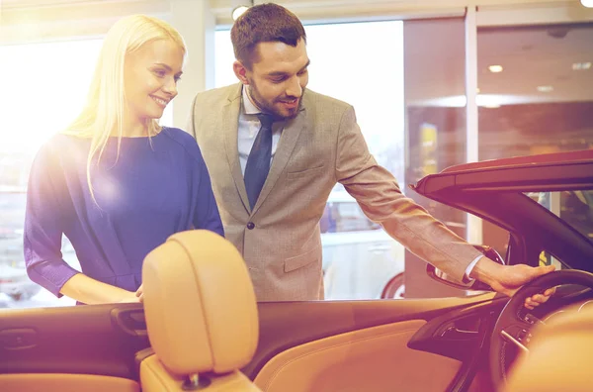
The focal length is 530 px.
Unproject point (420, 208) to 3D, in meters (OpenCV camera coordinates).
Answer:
(0.34, 0.03, 1.45)

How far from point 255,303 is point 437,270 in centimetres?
83

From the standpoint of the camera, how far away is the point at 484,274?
1.22m

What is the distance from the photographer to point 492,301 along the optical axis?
1329 millimetres

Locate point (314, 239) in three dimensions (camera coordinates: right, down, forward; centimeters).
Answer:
(6, 14, 170)

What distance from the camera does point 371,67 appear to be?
177 inches

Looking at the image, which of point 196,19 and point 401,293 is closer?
point 196,19

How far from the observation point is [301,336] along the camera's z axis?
4.16 feet

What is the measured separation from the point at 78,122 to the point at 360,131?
825 mm

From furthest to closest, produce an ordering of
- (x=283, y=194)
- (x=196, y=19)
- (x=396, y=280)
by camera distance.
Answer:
1. (x=396, y=280)
2. (x=196, y=19)
3. (x=283, y=194)

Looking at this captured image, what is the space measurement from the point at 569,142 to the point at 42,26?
4513 mm

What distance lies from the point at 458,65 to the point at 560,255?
11.5 ft

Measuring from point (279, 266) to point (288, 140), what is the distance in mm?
380

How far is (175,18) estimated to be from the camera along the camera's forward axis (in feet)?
12.9

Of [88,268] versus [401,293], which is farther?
[401,293]

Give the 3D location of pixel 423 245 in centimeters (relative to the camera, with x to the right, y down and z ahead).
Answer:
(33, 13, 138)

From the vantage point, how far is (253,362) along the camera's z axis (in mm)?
1197

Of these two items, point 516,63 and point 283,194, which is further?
point 516,63

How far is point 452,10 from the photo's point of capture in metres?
4.09

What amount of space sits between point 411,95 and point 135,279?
377 centimetres

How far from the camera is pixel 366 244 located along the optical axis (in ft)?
15.6

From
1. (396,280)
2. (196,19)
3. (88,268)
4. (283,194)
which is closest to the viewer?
(88,268)

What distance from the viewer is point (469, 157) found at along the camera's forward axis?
4.12 metres
